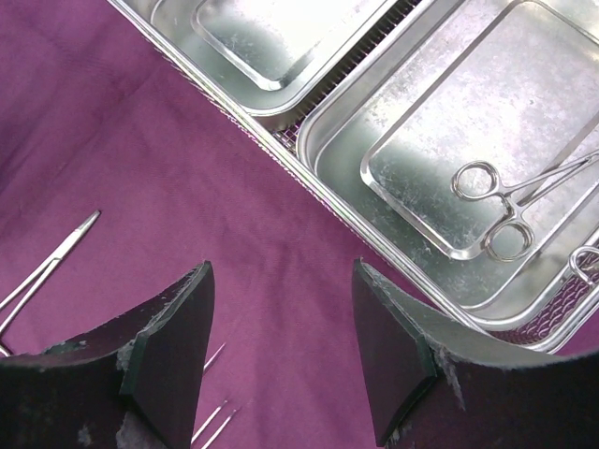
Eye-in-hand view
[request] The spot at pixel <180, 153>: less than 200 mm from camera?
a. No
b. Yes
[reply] a.
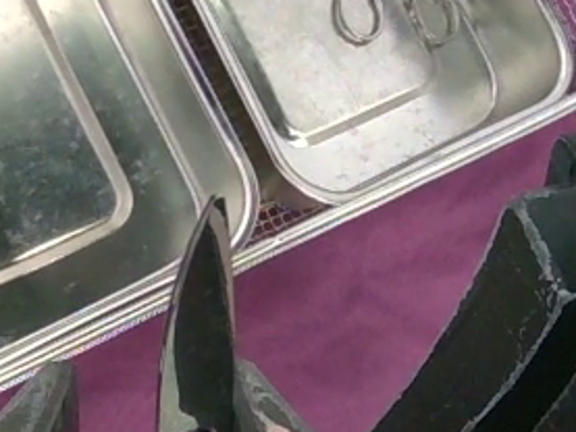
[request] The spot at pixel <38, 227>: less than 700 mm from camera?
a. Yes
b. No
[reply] a.
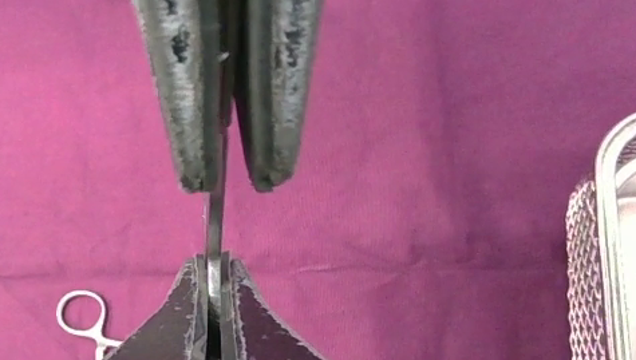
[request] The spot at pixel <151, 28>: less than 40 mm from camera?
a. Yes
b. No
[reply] b.
